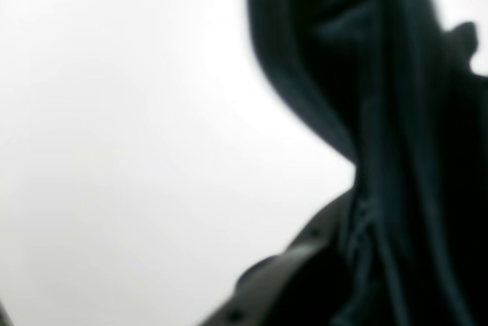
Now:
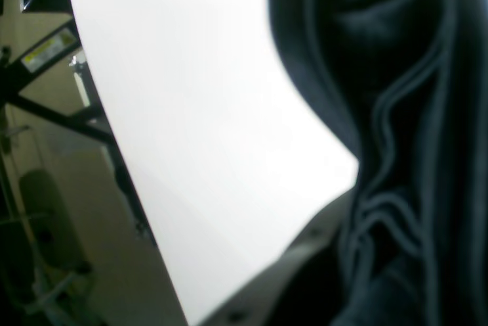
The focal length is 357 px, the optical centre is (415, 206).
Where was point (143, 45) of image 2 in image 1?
[8, 263]
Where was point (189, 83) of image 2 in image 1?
[52, 284]
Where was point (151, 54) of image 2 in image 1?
[17, 268]
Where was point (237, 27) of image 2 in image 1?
[76, 235]
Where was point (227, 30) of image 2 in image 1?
[70, 238]
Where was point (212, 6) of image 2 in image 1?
[53, 224]
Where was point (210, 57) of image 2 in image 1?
[63, 260]
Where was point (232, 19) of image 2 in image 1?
[71, 230]
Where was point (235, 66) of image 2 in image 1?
[83, 262]
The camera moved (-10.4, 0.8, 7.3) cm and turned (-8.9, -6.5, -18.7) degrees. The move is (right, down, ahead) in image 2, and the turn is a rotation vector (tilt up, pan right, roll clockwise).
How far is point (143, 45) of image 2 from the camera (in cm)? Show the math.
Match in image 1: (8, 263)
Lens distortion: too large to triangulate
Depth by eye ≈ 25.3 cm
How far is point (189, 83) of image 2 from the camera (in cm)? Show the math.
Match in image 1: (52, 284)
Lens distortion: too large to triangulate
Depth by eye ≈ 24.3 cm
